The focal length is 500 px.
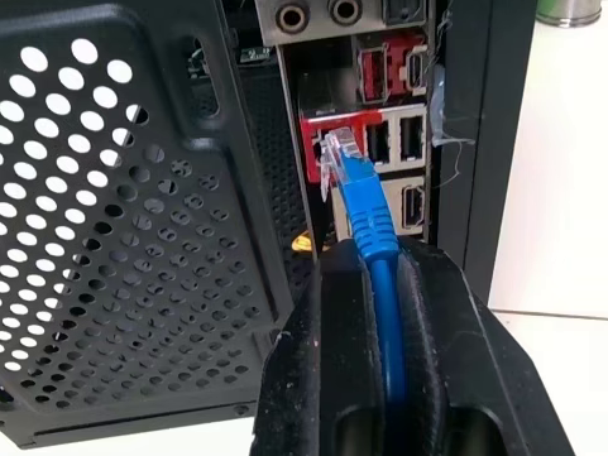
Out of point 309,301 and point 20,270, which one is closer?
point 309,301

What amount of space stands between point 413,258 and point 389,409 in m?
0.023

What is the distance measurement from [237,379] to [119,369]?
0.043 metres

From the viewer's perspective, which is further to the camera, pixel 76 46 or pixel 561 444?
pixel 76 46

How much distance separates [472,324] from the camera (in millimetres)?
66

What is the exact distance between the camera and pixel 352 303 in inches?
2.76

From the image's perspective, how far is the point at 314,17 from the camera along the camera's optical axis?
10.7 centimetres

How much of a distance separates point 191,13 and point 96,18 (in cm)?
1.9

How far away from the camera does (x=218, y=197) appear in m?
0.135

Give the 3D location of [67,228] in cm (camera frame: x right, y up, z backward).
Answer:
(-6.4, 0.0, -13.8)

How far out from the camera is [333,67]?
0.124 metres

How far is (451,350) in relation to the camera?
0.063 m

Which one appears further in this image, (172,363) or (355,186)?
(172,363)

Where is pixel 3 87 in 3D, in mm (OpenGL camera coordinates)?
(-66, 31, -110)

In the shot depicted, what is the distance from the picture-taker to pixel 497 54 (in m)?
0.113

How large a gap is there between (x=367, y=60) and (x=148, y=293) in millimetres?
97

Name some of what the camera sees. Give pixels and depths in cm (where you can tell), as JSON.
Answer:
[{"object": "black computer tower", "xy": [79, 159], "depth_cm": 12.4}, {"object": "blue ethernet cable", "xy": [372, 239]}]

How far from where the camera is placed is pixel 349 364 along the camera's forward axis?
2.43 inches
